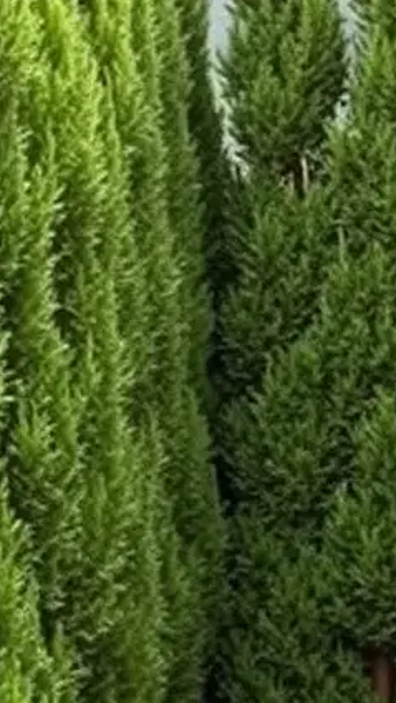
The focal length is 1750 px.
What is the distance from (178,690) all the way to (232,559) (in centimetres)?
53

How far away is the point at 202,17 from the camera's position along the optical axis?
4762 millimetres

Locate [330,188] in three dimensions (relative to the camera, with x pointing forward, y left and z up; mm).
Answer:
(4648, -350, 430)

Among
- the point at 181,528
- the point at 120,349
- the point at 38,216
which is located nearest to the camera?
the point at 38,216

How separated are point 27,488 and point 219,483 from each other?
5.92 feet

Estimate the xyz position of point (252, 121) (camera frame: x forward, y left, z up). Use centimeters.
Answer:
(473, -15, 62)

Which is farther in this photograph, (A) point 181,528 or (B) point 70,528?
(A) point 181,528

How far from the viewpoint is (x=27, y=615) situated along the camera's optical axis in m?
2.91

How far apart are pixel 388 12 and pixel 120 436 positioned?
1668 mm

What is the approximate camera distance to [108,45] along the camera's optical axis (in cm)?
376

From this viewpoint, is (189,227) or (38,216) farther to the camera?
(189,227)

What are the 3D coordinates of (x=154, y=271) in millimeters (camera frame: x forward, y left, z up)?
(4081, 100, 186)

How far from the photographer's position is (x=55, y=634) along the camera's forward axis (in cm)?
316

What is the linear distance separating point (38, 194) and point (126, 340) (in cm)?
80

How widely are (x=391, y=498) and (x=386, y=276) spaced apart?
58 centimetres

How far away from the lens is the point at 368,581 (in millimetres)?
4543

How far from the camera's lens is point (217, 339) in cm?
476

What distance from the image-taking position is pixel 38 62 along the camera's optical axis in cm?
315

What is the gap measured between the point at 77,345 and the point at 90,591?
47 centimetres

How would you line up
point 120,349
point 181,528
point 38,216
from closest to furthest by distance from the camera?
point 38,216
point 120,349
point 181,528

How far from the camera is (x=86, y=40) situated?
11.9 ft

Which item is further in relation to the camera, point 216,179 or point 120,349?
point 216,179

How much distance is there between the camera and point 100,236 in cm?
348
